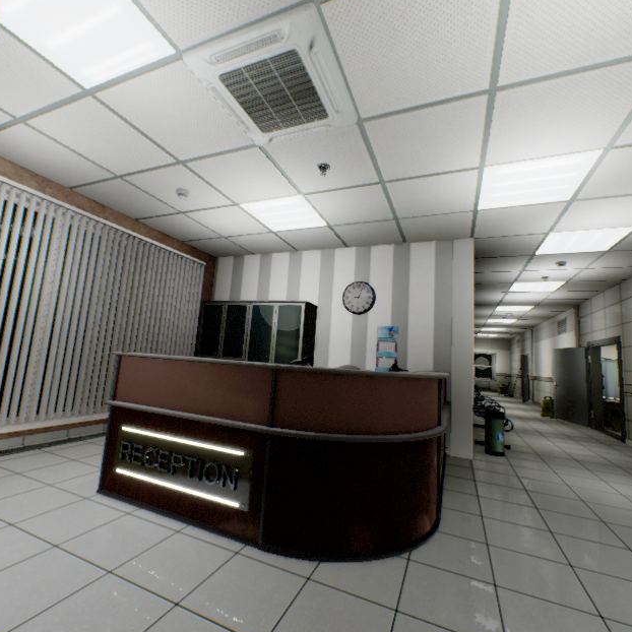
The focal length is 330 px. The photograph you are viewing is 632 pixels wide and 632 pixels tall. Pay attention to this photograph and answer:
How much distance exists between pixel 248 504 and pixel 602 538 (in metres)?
2.83

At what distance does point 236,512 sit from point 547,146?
3.96 metres

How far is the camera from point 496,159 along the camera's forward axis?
315 cm

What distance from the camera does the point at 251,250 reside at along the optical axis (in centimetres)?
639

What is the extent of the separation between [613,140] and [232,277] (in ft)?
19.5

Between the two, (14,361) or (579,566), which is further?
(14,361)

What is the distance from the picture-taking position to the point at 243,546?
216 centimetres

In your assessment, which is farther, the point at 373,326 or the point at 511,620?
the point at 373,326

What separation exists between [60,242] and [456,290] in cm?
561

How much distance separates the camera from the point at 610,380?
10.2m

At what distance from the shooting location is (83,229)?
439 cm

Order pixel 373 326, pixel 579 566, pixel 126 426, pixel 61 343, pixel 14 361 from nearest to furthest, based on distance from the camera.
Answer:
pixel 579 566, pixel 126 426, pixel 14 361, pixel 61 343, pixel 373 326

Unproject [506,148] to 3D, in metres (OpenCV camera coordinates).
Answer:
(1.75, -1.54, 3.00)

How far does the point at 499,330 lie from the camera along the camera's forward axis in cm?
1636

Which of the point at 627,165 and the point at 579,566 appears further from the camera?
the point at 627,165

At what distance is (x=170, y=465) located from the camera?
2.50m

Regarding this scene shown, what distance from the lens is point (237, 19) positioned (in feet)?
6.52

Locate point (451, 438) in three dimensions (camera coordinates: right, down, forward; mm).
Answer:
(1987, 1795, 4801)

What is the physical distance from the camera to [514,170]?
331 cm

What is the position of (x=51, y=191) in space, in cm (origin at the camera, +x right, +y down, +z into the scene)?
(-341, -160, 414)

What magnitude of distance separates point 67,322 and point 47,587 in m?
3.42

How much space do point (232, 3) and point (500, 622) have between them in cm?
369

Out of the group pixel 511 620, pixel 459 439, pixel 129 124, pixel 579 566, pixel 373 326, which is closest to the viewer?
pixel 511 620
